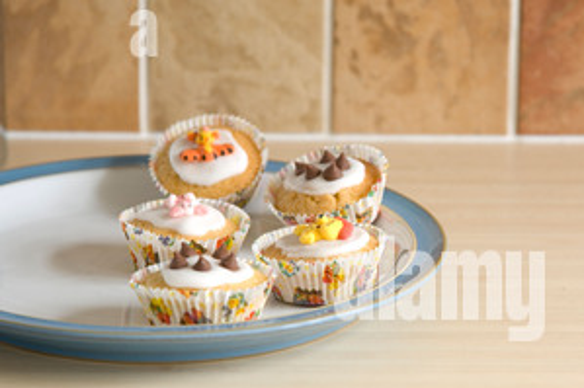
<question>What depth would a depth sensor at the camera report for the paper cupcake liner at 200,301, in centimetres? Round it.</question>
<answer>~94 cm</answer>
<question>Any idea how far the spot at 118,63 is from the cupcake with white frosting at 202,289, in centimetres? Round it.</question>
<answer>~51 cm</answer>
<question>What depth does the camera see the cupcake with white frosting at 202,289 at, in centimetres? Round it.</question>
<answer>~94 cm</answer>
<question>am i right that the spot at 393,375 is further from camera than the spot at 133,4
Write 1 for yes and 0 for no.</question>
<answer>0</answer>
